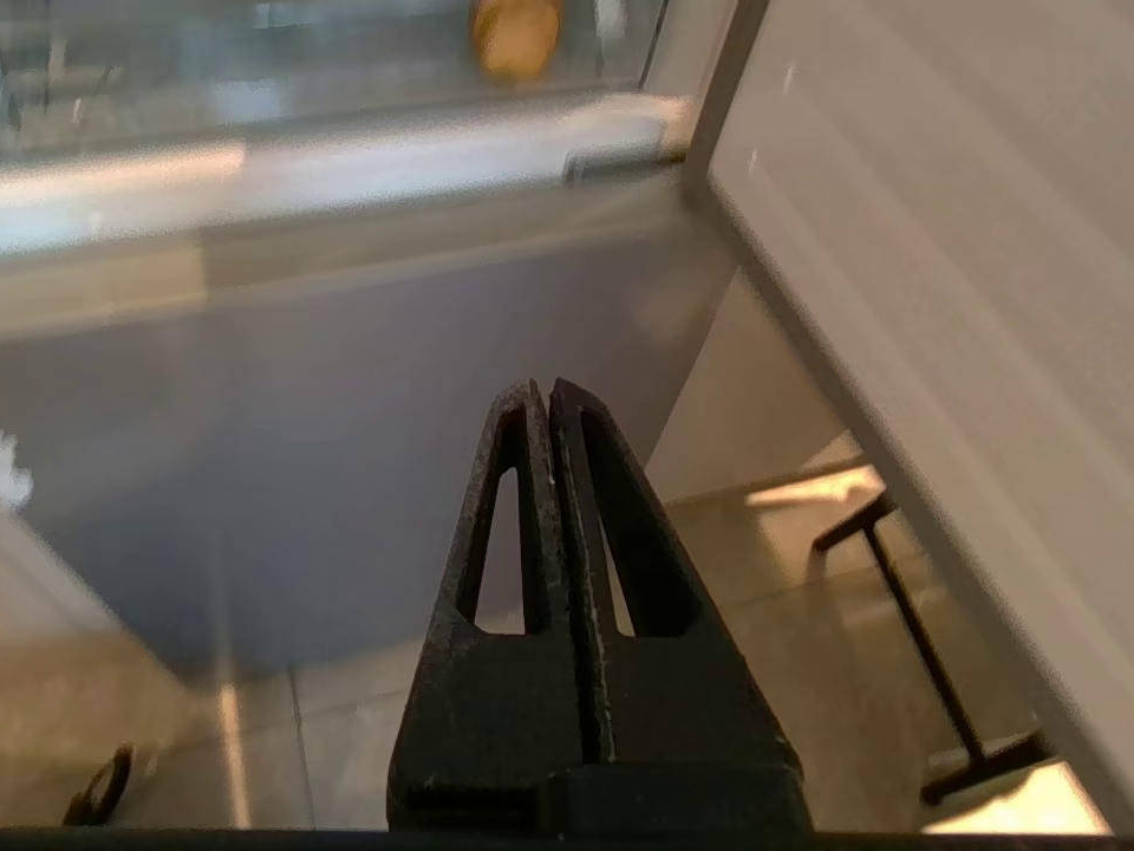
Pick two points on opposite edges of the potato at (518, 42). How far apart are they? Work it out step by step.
True size ≈ 5.9 cm
Edge pixels: (473, 42), (556, 42)
Apparent size = 556 - 473 = 83 px
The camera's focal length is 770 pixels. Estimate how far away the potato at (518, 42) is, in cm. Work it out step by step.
Distance = focal length × true size / apparent size = 770 × 5.9 / 83 = 54.7 cm
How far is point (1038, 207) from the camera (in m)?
0.309
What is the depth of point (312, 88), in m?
0.503
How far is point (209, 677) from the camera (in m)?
1.065
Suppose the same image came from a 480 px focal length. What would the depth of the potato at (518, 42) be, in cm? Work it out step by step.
Distance = focal length × true size / apparent size = 480 × 5.9 / 83 = 34.1 cm
